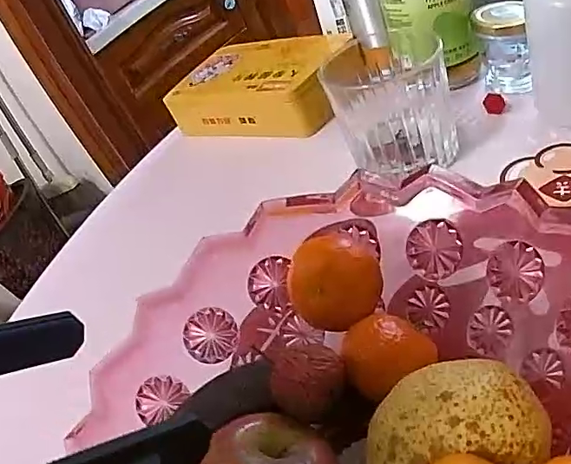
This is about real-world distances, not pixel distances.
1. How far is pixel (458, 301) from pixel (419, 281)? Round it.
2cm
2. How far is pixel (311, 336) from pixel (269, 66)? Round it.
30cm
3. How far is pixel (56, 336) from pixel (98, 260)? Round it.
28cm
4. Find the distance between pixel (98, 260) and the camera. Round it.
47cm
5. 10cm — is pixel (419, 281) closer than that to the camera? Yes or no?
No
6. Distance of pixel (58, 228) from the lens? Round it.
141cm
